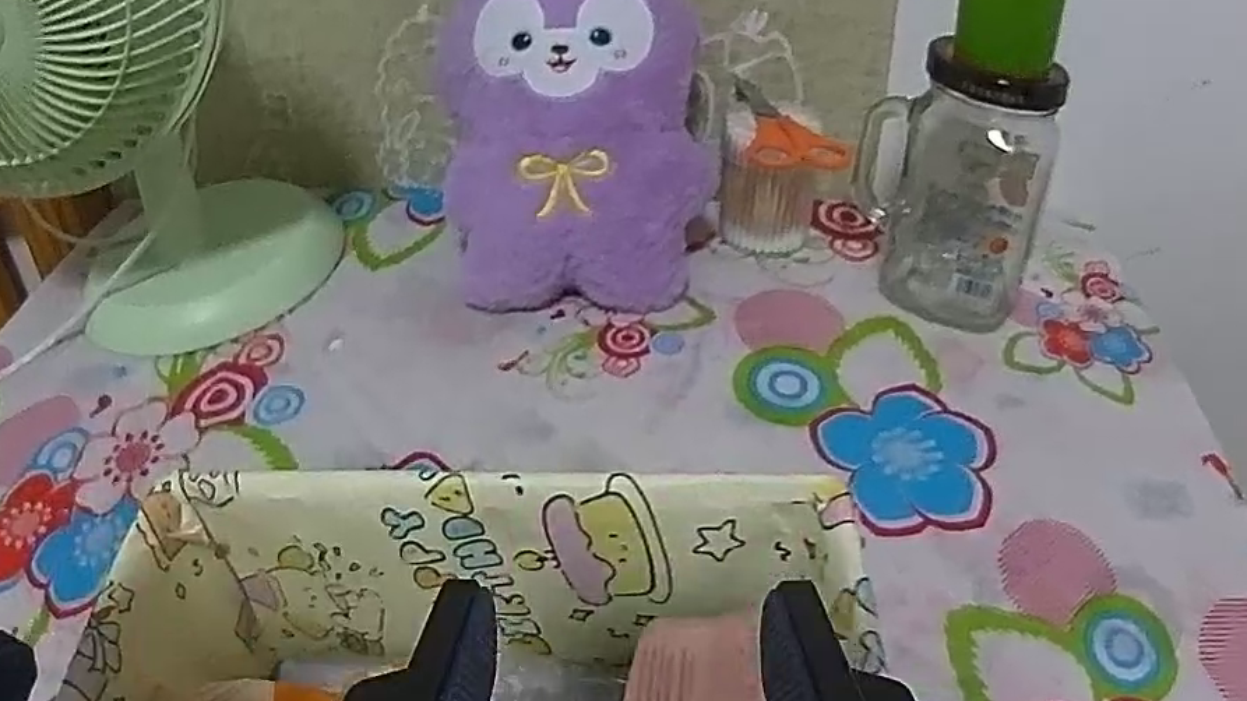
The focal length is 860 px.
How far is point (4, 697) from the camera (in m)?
0.140
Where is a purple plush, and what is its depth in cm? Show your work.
Position in the image: (581, 178)
Edge pixels: (453, 116), (687, 102)
Apparent span = √((687 − 453)² + (116 − 102)²) = 234 px
True span ≈ 11.9 cm
Distance = focal length × true span ÷ apparent span = 860 × 11.9 ÷ 234 = 43.7 cm
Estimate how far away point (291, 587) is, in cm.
23.4
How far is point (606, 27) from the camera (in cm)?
40.3
